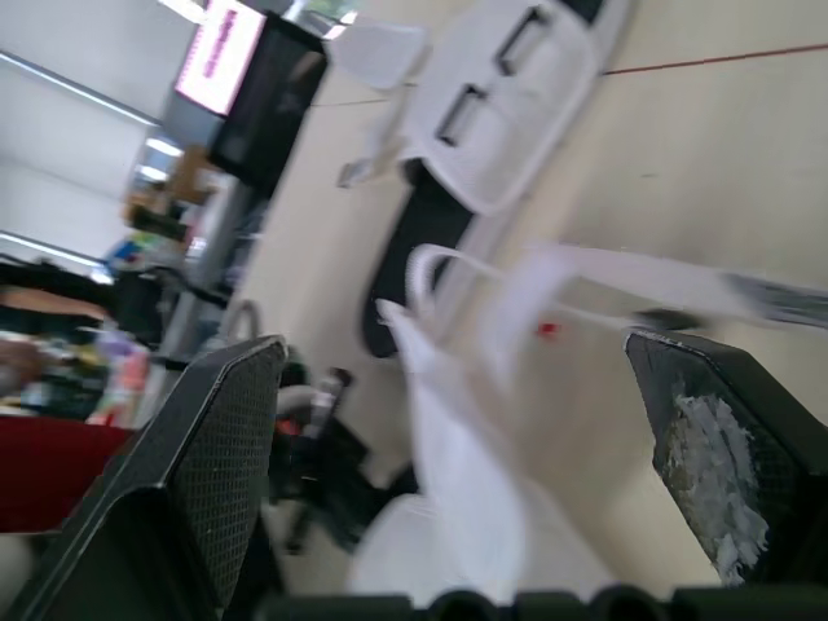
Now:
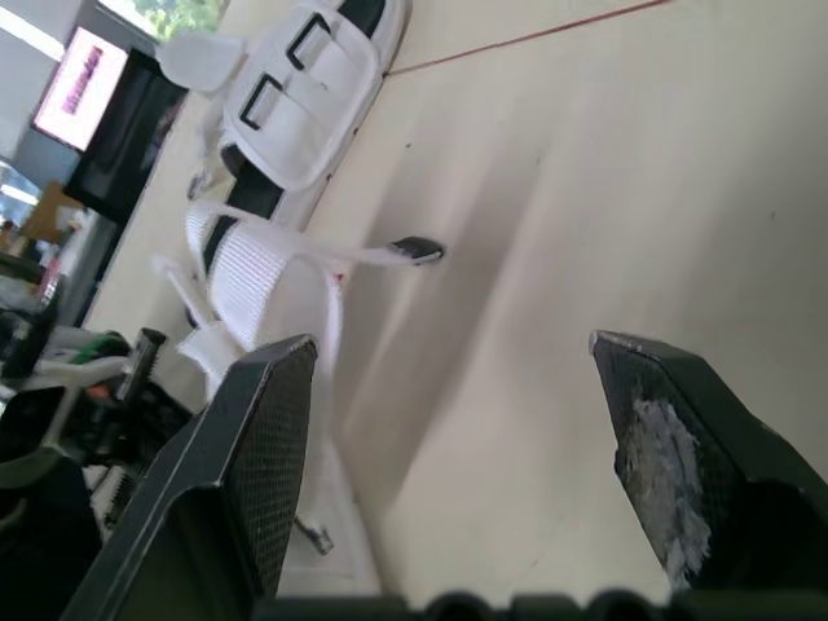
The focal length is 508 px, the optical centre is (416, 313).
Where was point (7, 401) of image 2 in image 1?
hidden
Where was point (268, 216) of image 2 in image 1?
[456, 243]
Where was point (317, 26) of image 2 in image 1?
[532, 23]
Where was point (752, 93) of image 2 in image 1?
out of view
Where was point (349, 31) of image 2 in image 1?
[568, 25]
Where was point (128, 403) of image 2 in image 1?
[316, 444]
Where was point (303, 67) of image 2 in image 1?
[510, 73]
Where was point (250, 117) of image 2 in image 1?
[446, 134]
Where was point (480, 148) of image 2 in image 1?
[779, 203]
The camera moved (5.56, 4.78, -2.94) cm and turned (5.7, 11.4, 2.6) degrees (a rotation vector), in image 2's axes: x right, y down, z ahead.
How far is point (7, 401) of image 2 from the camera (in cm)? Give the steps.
In image 1: hidden, so can't triangulate
Estimated depth ~ 23.0 cm
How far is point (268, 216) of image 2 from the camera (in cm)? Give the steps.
In image 1: (456, 243)
Lens distortion: small
With the camera's turn undone = (456, 243) rotated by (-5.7, -11.4, -2.6) degrees = (353, 294)
Parallax in x = 353 - 268 = 85 px
Pixels from centre = 353 - 416 = -63 px
Depth = (focal length * move right - pixels from centre * move ahead) / parallax = (508 * 5.56 - (-63) * (-2.94)) / 85 = (2824.48 - 185.22) / 85 = 2639.26 / 85 = 31.1 cm
